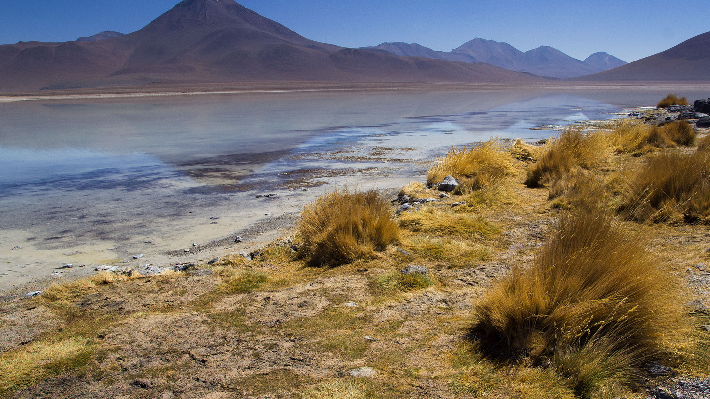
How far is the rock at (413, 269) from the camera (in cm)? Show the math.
Endpoints: (400, 271), (429, 271)
True size ≈ 24.7 cm
Size in pixels = 429 - 400 = 29 px
Focal length ≈ 480 px
Depth = focal length · true size / size in pixels = 480 · 24.7 / 29 = 408.8 cm
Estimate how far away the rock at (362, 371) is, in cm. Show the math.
Endpoints: (348, 372), (376, 372)
True size ≈ 16.0 cm
Size in pixels = 376 - 348 = 28 px
Depth = focal length · true size / size in pixels = 480 · 16.0 / 28 = 274.3 cm
